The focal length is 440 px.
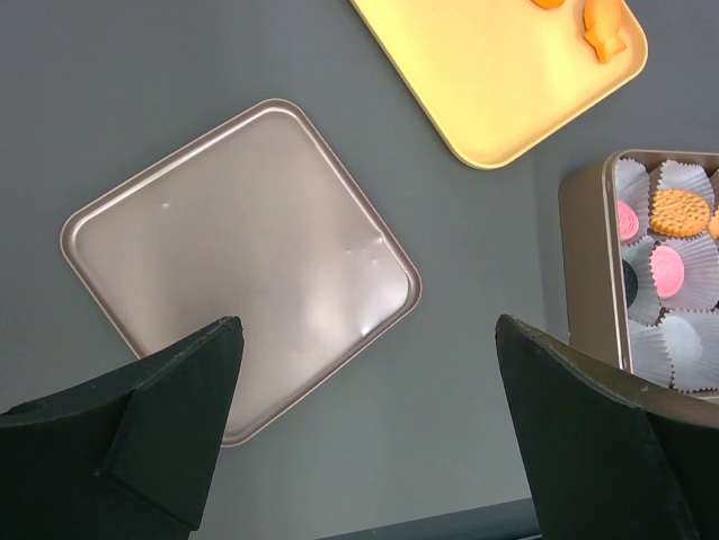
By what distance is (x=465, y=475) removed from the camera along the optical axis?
0.330m

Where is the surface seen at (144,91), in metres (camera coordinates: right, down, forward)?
(-0.152, -0.126, 0.311)

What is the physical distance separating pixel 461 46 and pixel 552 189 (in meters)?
0.141

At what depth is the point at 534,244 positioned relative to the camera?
358 millimetres

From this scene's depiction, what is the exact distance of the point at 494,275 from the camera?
0.349m

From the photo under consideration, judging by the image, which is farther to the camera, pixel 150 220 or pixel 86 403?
pixel 150 220

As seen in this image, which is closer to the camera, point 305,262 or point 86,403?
point 86,403

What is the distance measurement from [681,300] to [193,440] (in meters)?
0.397

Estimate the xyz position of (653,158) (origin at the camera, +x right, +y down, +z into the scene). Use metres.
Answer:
(0.229, -0.087, 0.337)

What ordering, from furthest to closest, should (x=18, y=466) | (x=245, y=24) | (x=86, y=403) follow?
(x=245, y=24), (x=86, y=403), (x=18, y=466)

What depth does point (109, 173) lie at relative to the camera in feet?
0.990

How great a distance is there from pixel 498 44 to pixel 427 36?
6.3 centimetres

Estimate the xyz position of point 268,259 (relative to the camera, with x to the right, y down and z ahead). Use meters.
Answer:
(-0.065, -0.007, 0.316)

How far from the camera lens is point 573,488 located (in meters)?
0.092

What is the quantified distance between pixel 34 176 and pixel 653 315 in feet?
1.517

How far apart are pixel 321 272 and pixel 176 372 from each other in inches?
8.73

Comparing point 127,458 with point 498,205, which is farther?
point 498,205

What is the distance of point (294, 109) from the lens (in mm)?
328

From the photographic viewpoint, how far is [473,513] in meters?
0.331

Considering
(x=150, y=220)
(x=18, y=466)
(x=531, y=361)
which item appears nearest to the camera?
(x=18, y=466)

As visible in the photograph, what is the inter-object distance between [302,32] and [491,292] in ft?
0.822

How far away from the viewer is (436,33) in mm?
358

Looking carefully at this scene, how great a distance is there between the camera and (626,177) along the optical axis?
349mm
